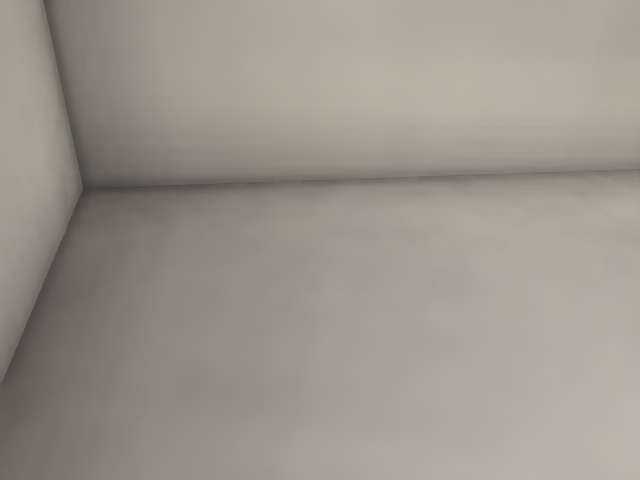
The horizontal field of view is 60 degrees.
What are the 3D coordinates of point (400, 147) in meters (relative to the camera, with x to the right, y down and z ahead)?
(0.043, -0.049, 0.292)

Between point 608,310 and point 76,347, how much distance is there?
19.4cm

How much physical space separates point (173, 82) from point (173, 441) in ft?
0.544

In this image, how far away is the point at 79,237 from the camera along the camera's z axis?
23.9cm

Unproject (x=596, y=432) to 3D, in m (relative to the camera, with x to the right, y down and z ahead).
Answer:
(0.082, 0.057, 0.163)

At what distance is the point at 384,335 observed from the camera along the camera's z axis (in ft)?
0.639

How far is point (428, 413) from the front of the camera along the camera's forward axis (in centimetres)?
16.7

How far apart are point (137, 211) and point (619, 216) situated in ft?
0.771

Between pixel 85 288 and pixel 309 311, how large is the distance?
8.6 centimetres

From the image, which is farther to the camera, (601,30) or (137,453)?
(601,30)

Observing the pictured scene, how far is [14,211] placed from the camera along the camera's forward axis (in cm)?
18.7

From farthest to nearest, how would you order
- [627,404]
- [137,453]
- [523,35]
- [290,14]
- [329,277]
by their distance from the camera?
1. [523,35]
2. [290,14]
3. [329,277]
4. [627,404]
5. [137,453]

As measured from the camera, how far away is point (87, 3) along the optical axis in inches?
9.15

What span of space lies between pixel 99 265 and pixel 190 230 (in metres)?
0.042

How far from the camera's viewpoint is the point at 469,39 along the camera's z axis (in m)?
0.267

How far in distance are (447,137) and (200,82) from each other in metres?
0.130

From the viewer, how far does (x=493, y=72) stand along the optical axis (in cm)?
27.8

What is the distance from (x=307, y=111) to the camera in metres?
0.273

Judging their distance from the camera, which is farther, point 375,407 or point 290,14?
point 290,14

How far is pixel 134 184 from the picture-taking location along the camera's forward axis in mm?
280

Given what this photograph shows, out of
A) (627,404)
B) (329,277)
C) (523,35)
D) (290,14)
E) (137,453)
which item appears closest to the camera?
(137,453)

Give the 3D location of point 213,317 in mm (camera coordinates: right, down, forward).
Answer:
(-38, 28, 199)

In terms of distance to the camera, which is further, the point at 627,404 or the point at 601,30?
the point at 601,30
